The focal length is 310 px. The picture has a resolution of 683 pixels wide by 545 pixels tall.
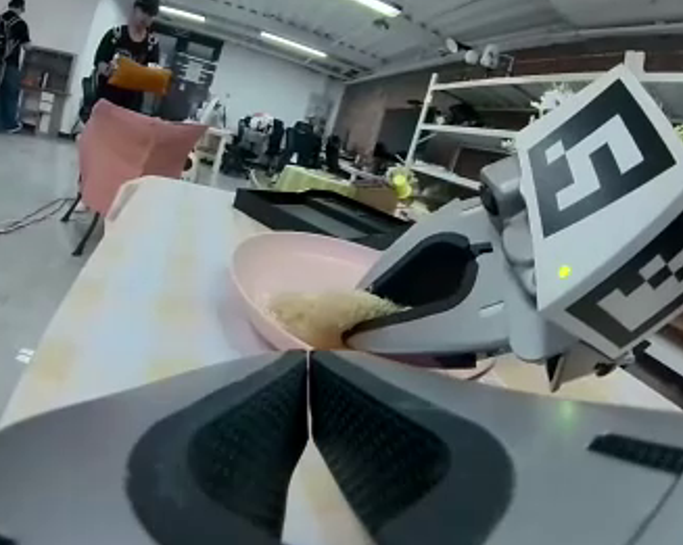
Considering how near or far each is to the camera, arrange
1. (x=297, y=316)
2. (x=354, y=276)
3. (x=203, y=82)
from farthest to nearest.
(x=203, y=82)
(x=354, y=276)
(x=297, y=316)

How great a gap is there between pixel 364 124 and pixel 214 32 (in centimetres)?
305.3

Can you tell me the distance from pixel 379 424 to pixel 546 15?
12.289 ft

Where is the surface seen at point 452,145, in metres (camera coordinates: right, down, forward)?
(1.286, -1.389, 3.301)

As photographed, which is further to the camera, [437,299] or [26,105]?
[26,105]

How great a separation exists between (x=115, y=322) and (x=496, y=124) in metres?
3.435

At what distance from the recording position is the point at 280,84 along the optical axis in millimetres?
4560

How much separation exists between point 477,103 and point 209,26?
4.465 metres

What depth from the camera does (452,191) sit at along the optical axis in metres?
3.001

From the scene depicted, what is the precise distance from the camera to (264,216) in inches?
18.60

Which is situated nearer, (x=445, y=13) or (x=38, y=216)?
(x=38, y=216)

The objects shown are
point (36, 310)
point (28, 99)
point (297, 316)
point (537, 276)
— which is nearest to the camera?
point (537, 276)

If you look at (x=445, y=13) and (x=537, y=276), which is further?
(x=445, y=13)

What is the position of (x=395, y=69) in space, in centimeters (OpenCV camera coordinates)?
(94.2, -313.8, 429.0)

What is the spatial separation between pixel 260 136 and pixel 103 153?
12.606 ft

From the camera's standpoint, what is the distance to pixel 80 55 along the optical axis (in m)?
2.795

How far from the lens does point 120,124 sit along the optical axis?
1.163 meters

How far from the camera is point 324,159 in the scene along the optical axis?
4.723 m

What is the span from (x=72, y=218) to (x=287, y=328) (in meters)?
2.461

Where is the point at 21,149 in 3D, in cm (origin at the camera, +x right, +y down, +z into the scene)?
(-361.7, -119.0, 232.6)

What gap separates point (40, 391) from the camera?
118mm

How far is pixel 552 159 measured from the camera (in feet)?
0.375

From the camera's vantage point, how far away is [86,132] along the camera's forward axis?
119.4 cm
